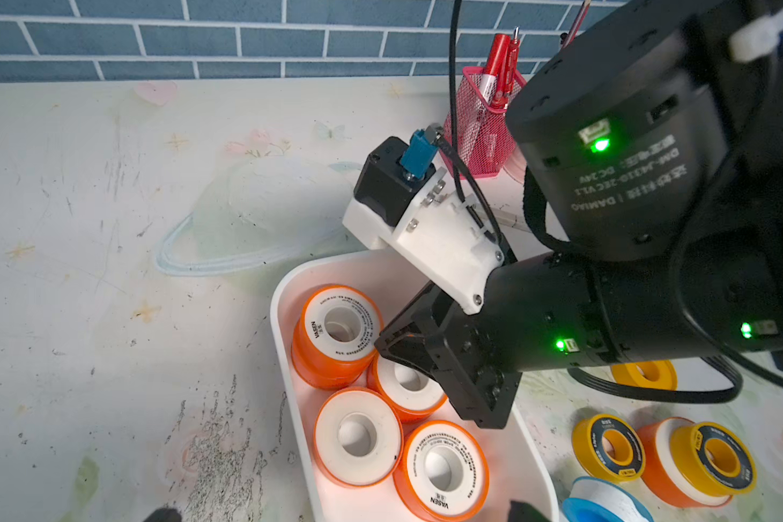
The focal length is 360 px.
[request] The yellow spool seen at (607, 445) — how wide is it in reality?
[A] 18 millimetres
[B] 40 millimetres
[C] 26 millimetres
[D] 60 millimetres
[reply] D
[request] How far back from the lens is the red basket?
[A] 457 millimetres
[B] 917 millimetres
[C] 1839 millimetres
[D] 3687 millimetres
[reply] A
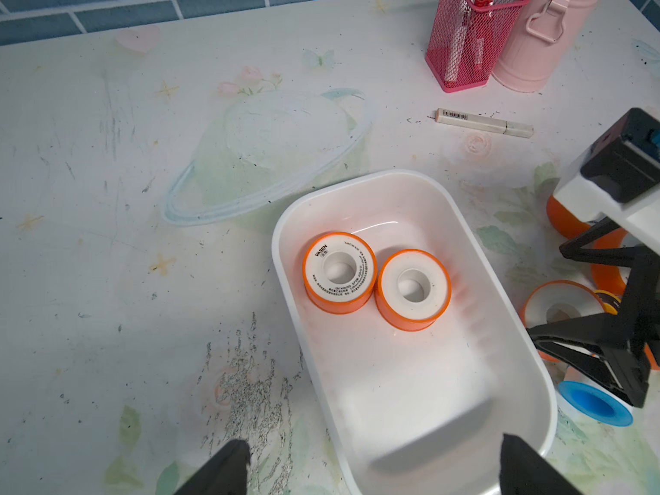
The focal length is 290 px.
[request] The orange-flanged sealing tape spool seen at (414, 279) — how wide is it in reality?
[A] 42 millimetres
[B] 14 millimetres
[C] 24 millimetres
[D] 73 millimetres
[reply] D
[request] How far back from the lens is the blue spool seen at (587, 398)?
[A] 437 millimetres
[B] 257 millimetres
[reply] B
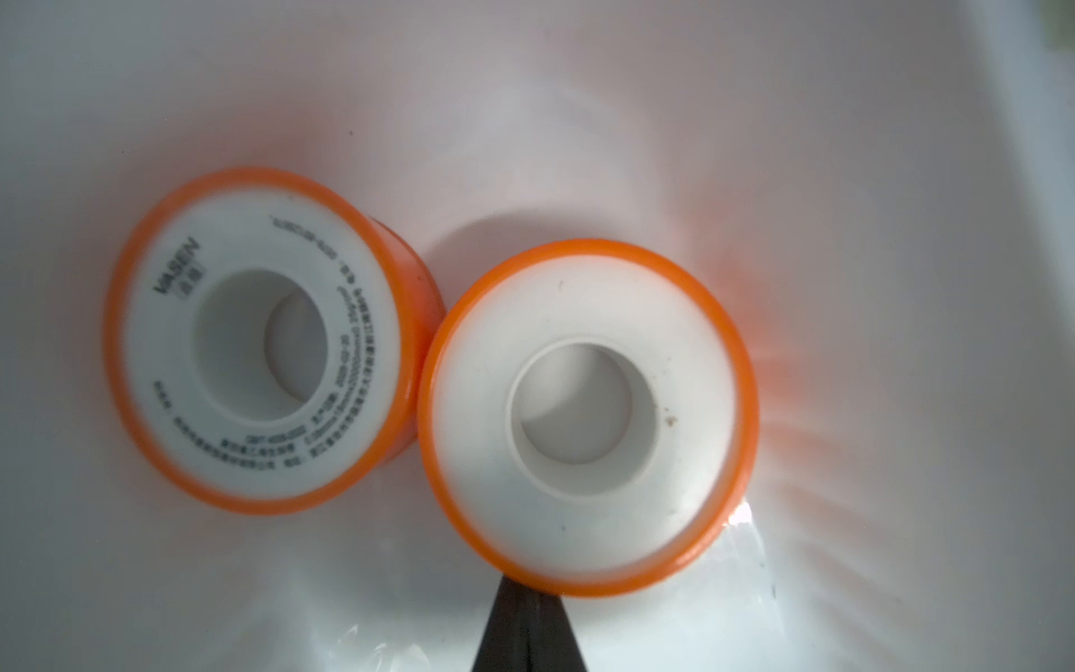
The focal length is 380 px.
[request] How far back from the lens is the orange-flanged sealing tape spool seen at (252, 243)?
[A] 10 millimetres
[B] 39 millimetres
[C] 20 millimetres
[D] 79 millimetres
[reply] D
